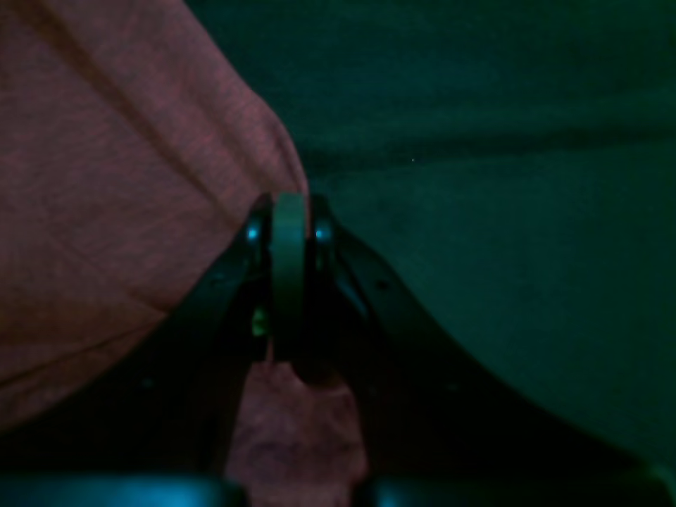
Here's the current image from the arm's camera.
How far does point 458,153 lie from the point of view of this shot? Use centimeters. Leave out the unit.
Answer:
16.2
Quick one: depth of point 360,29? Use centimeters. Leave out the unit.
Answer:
15.0
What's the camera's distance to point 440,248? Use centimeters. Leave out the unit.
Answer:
16.5
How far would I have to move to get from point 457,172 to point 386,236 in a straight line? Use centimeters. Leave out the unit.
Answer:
3.9
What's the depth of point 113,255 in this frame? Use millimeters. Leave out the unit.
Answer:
128
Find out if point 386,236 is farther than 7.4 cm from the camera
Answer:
yes
